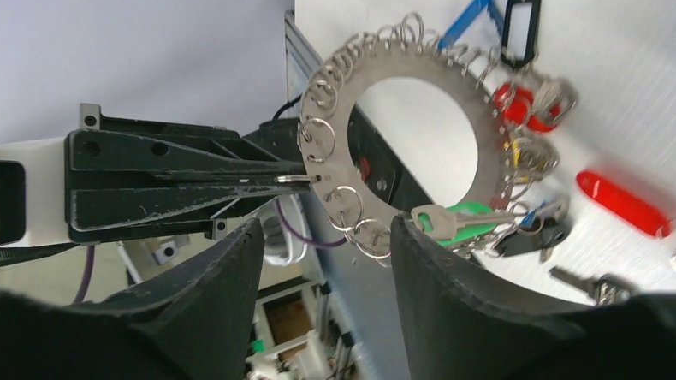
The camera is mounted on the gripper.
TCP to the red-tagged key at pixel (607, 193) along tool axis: 4 cm.
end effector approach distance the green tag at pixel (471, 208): 4 cm.
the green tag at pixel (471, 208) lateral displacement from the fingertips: 8 cm right.
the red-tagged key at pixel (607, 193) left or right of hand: Right.
